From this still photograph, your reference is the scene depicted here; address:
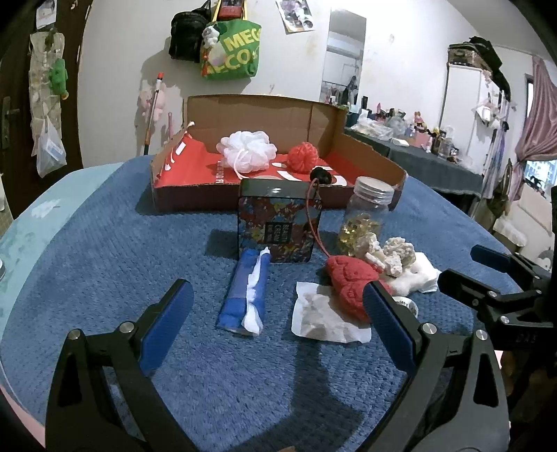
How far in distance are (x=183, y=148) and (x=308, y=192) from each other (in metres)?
0.300

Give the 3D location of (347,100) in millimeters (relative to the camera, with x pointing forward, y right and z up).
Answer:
(1285, 498, 858)

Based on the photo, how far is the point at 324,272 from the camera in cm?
19.0

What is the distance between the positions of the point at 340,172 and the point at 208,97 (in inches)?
12.80

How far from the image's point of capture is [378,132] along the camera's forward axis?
1.030 meters

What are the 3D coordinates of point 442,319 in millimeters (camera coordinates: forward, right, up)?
(140, 154, -91)

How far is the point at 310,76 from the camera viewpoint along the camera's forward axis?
3.779 feet

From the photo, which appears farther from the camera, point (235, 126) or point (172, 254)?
point (235, 126)

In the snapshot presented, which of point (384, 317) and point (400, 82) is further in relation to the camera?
point (400, 82)

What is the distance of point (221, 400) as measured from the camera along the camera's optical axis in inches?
3.45

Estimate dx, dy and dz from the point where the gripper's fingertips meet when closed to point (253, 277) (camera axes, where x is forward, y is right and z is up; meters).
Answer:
(0.027, -0.017, -0.007)

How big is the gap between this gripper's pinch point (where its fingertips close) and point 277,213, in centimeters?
5.6

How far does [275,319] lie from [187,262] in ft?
0.307

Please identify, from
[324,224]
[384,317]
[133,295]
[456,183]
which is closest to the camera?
[384,317]

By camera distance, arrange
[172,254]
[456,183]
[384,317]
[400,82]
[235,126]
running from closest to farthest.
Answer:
[384,317]
[172,254]
[235,126]
[456,183]
[400,82]

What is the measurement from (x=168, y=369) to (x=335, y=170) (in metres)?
0.447

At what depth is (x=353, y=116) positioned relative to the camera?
45.97 inches

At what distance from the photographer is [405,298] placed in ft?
0.452

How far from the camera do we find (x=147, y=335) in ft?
0.196

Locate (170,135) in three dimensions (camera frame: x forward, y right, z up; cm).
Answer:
(113.3, -65.6, 53.6)

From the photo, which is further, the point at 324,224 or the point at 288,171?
the point at 288,171

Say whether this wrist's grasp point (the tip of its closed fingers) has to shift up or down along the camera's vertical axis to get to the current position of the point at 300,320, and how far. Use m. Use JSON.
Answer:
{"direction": "down", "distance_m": 0.034}

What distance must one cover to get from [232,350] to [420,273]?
0.597 feet

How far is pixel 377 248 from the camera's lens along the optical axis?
0.551ft

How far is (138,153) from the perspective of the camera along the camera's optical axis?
117.3 cm

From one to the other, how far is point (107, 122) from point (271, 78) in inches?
44.63

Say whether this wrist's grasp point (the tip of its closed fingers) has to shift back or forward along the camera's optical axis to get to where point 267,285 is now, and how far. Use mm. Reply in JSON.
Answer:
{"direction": "forward", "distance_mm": 41}
